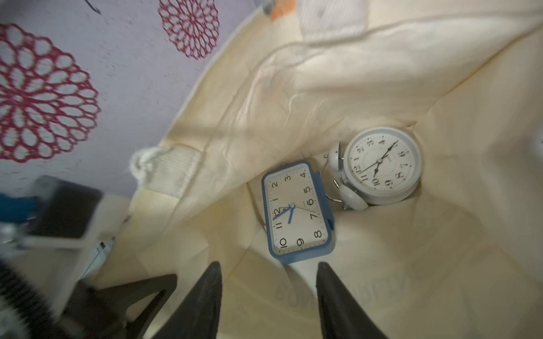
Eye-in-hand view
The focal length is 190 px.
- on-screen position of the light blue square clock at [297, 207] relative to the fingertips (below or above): above
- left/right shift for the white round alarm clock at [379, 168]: right: 168 mm
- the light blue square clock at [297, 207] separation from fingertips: 225 mm
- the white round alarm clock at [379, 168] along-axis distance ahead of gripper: 199 mm
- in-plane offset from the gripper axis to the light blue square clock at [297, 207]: right: 44 mm; down: 109 mm
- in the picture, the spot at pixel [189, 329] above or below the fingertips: below
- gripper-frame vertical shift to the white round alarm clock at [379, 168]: down: 45 mm
